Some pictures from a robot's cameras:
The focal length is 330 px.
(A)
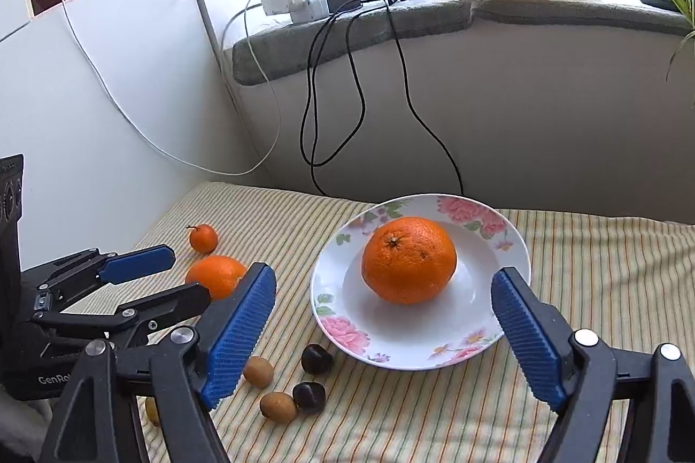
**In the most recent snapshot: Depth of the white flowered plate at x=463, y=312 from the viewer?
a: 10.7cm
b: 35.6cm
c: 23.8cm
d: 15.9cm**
c

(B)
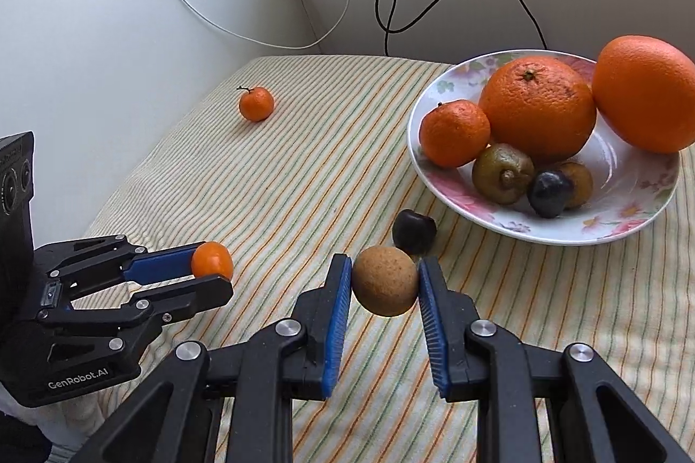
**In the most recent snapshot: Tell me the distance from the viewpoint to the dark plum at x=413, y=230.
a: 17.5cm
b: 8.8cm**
a

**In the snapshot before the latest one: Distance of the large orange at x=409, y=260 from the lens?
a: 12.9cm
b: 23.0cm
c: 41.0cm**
b

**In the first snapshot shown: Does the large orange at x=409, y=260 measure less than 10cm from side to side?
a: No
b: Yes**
b

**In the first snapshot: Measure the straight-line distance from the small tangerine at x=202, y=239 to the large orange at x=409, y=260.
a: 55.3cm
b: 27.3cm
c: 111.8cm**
b

